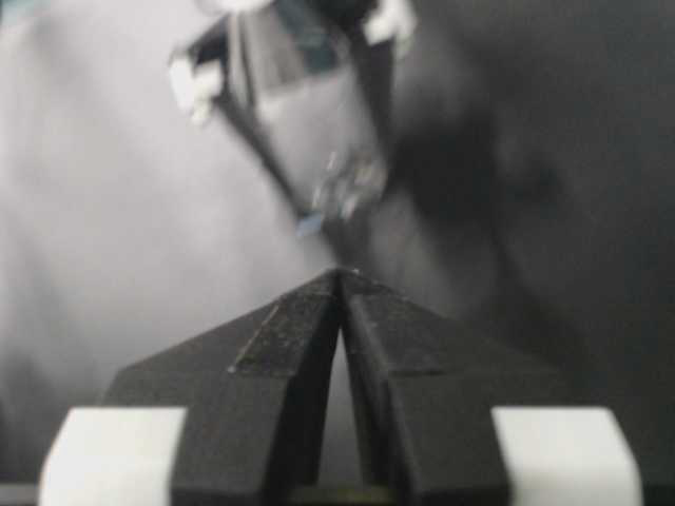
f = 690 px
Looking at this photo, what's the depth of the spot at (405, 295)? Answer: Estimated at 42.0 cm.
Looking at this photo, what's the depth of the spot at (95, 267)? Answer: Estimated at 51.2 cm.
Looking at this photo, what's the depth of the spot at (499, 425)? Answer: Estimated at 7.8 cm.
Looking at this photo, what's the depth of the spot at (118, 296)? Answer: Estimated at 49.2 cm.
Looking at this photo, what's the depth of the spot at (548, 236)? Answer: Estimated at 40.8 cm.
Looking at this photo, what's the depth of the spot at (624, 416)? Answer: Estimated at 35.0 cm.
